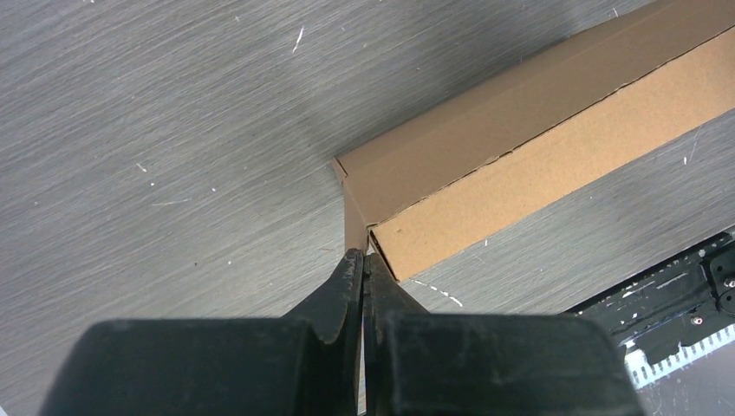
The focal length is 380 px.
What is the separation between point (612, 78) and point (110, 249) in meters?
0.418

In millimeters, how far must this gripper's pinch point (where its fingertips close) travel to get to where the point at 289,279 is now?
246

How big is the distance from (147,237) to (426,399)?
391mm

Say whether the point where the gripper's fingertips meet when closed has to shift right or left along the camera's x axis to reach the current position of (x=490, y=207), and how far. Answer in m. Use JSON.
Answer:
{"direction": "right", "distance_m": 0.063}

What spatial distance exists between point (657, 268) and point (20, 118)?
66.0 centimetres

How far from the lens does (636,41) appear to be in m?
0.198

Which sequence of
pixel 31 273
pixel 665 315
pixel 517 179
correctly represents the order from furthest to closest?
pixel 665 315, pixel 31 273, pixel 517 179

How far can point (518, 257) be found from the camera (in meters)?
0.399

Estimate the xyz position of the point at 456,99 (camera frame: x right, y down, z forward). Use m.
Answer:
(0.085, -0.106, 0.358)

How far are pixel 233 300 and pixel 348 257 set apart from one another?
11.30 inches

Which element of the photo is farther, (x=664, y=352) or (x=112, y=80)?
(x=664, y=352)

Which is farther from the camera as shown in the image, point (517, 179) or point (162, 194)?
point (162, 194)

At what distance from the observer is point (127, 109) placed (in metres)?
0.335

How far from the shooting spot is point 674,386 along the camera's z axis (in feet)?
1.461

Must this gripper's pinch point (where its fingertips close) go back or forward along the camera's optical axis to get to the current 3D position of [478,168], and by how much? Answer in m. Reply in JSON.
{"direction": "forward", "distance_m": 0.027}

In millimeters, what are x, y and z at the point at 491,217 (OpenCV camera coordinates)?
(62, 3, 186)

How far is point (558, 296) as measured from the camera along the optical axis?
41.2cm

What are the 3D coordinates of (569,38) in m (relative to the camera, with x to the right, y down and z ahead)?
(0.193, -0.164, 0.354)

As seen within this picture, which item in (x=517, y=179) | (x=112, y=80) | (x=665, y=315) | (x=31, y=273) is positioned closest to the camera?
(x=517, y=179)

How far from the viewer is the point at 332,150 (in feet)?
1.180

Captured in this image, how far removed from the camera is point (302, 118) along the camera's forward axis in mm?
352

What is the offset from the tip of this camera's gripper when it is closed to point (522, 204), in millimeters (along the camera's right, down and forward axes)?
(79, -21, 36)

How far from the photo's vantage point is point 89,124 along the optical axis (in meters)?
0.334

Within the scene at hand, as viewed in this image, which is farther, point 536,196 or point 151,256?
point 151,256

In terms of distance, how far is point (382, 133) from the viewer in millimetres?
362

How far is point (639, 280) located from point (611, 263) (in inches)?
1.69

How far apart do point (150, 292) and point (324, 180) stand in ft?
0.669
